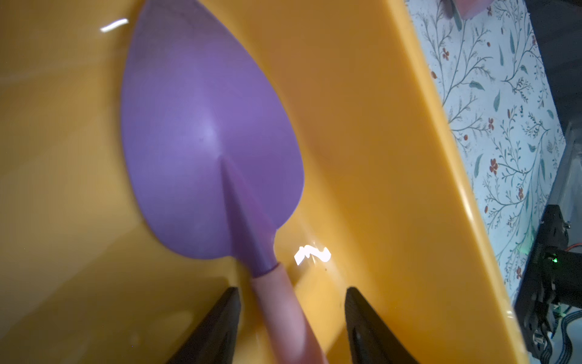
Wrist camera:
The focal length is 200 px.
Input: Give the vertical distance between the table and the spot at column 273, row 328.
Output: about 25 mm
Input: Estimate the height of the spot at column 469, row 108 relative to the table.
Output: about 0 mm
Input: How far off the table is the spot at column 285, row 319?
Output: about 27 mm
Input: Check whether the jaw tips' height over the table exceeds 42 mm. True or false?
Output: false
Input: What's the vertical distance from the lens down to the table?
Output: about 106 mm
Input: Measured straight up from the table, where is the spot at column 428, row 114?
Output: about 66 mm
